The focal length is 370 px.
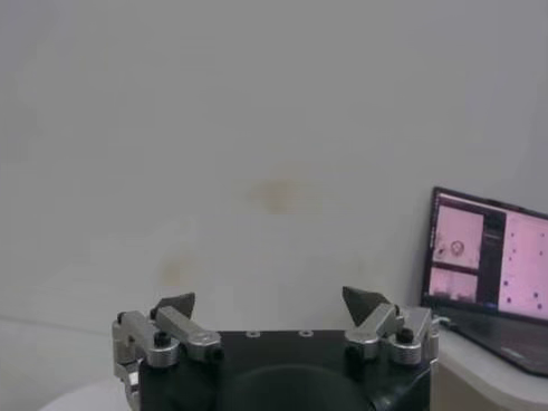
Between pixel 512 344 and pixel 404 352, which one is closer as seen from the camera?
pixel 404 352

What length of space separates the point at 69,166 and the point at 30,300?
0.808ft

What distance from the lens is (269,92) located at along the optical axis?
70.3cm

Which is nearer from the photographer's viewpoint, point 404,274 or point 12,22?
point 12,22

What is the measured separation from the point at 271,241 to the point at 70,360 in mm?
391

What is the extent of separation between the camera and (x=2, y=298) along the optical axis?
1.996 ft

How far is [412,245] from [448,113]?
0.29 meters

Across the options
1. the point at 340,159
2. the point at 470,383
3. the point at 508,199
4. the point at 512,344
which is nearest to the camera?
the point at 470,383

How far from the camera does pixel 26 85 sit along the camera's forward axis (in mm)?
626

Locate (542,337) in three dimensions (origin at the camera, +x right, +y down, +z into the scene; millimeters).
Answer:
(494, 244, 694)

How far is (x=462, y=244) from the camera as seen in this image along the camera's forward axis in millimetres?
789

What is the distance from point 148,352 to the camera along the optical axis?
142 mm

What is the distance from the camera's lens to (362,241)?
761 mm

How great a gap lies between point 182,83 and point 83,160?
0.742 feet

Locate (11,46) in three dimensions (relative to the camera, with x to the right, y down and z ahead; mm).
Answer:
(-461, -279, 619)

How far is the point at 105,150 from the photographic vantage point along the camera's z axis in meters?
0.64

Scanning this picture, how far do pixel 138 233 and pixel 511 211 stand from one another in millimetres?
789

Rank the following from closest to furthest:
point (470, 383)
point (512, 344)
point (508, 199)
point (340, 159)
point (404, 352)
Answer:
1. point (404, 352)
2. point (470, 383)
3. point (512, 344)
4. point (340, 159)
5. point (508, 199)

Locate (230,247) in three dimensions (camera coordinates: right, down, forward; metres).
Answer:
(-0.084, 0.080, 0.697)

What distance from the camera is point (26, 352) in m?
0.53

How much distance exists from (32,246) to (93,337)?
192mm

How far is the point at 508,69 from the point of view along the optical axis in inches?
32.64

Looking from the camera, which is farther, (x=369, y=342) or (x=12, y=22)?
(x=12, y=22)
